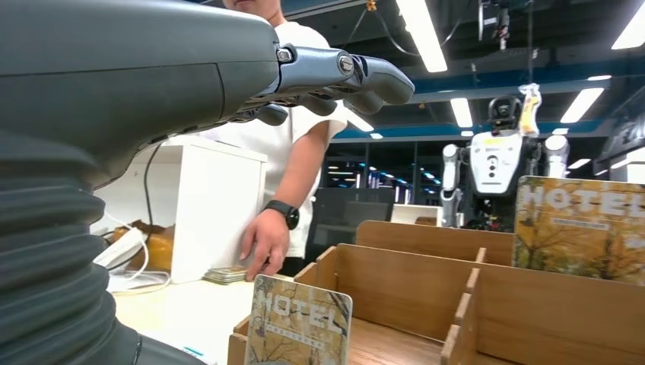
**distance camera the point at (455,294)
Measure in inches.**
The point at (455,294) sits about 7.5 in away.

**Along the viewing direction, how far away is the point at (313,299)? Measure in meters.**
Roughly 0.138 m.

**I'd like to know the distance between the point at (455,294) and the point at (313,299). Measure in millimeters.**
98 mm or so.

